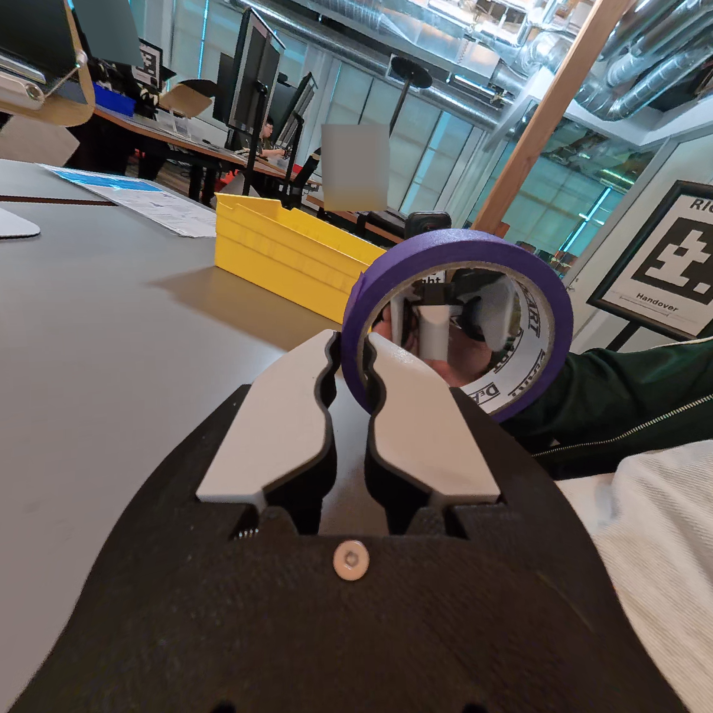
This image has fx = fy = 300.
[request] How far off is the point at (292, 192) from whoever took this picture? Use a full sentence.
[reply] Measured from the camera, the point at (292, 192) is 365.1 centimeters away.
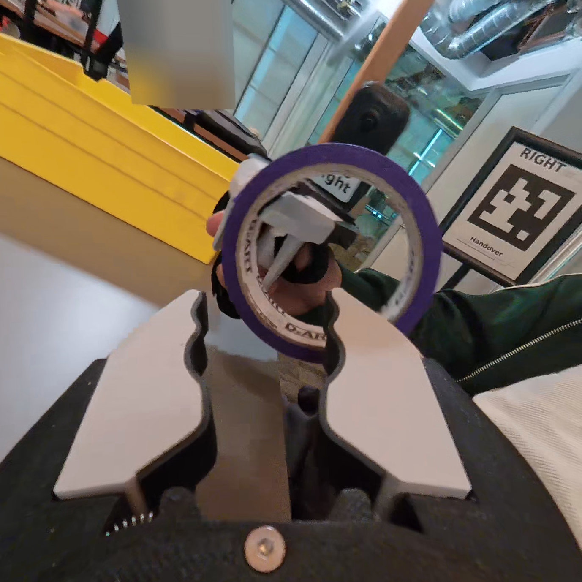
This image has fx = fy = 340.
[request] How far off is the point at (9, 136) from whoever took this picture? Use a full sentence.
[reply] Measured from the camera, the point at (9, 136) is 33.9 centimeters away.
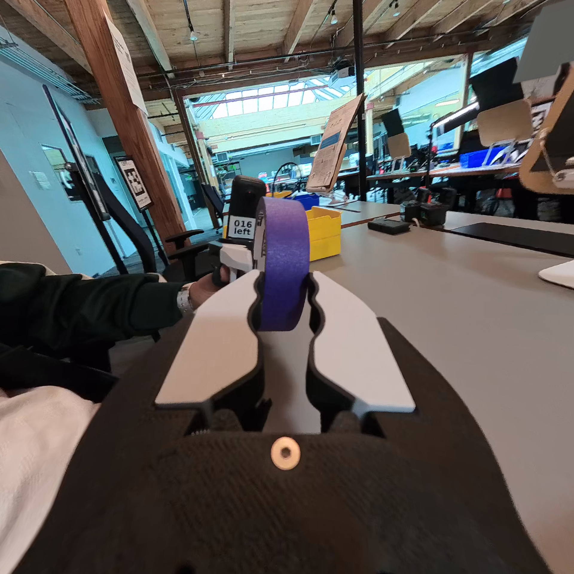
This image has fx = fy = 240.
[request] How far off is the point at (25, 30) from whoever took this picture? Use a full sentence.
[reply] Measured from the camera, the point at (25, 30) is 317.1 centimeters away.
